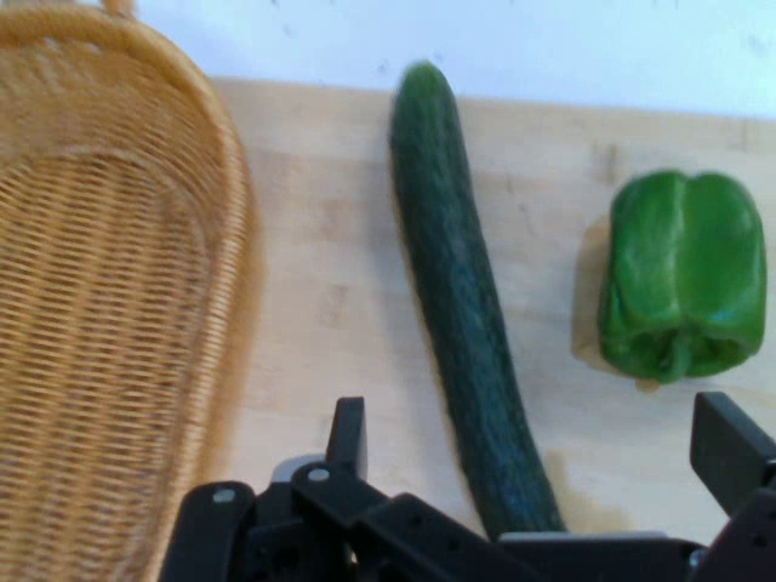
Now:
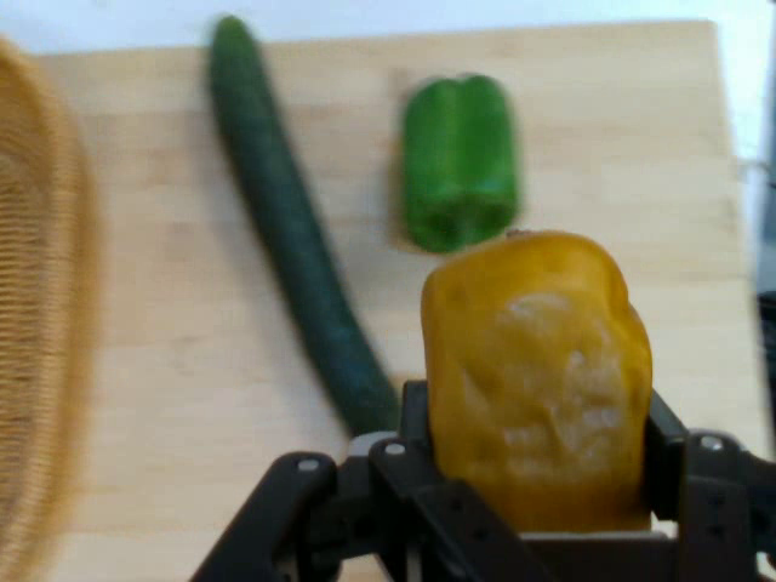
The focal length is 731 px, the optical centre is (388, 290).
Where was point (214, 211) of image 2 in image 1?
[378, 278]
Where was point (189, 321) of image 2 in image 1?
[334, 398]
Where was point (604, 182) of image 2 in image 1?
out of view
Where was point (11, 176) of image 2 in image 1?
[177, 207]
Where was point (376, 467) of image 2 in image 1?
on the gripper
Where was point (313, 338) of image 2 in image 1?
[473, 454]
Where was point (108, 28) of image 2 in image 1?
[299, 63]
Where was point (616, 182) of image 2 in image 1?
out of view
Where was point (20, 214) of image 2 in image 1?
[179, 249]
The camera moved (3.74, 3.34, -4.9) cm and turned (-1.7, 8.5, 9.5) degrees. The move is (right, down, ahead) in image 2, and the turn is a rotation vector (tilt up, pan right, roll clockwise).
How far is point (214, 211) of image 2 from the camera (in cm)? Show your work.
Match in image 1: (378, 278)
Lens distortion: small
Without the rotation = (378, 278) rotated by (1.7, -8.5, -9.5) degrees = (265, 267)
Shift in y = 267 - 211 = 56 px
Pixels from centre = 267 - 290 = -23 px
Depth = (focal length · move down - pixels from centre · move ahead) / shift = (731 · 3.34 - (-23) · (-4.9)) / 56 = (2441.54 - 112.7) / 56 = 2328.84 / 56 = 41.6 cm
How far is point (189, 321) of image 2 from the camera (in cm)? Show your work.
Match in image 1: (334, 398)
Lens distortion: small
Without the rotation = (334, 398) rotated by (1.7, -8.5, -9.5) degrees = (241, 395)
Shift in y = 395 - 321 = 74 px
Pixels from centre = 395 - 290 = 105 px
Depth = (focal length · move down - pixels from centre · move ahead) / shift = (731 · 3.34 - 105 · (-4.9)) / 74 = (2441.54 - (-514.5)) / 74 = 2956.04 / 74 = 39.9 cm
